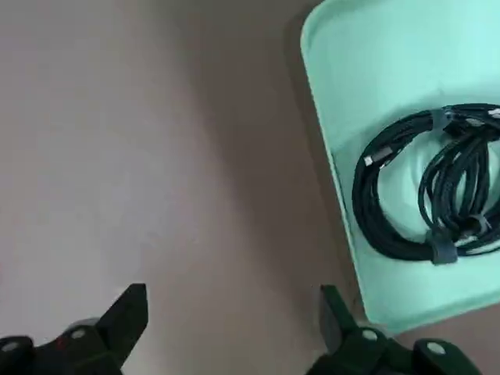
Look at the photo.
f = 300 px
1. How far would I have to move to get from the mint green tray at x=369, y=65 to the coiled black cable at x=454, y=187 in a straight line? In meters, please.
0.159
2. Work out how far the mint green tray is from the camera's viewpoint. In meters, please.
0.293
